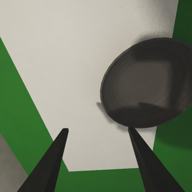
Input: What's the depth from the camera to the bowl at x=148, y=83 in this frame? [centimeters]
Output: Maybe 20.7 centimeters.
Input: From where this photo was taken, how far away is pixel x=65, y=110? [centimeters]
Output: 25.0 centimeters.
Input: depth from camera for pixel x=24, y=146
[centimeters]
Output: Approximately 31.8 centimeters.
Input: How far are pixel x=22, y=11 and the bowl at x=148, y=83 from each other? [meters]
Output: Somewhere around 0.239 meters.
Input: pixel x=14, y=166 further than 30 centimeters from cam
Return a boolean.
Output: true
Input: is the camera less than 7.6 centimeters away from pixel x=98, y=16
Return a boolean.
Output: false
